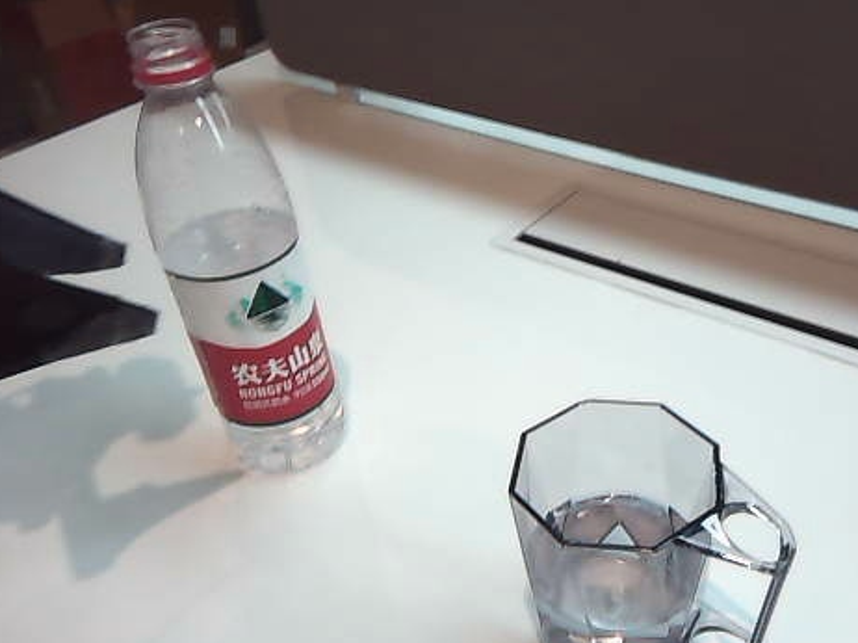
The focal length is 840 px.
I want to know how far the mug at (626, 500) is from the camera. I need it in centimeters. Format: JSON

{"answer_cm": 37.5}

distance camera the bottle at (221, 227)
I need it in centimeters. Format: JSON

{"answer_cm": 37.3}

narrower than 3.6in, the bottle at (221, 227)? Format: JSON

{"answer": true}

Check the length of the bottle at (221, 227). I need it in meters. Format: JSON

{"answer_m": 0.228}

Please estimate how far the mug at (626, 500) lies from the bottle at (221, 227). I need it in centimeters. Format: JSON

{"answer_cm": 21.6}

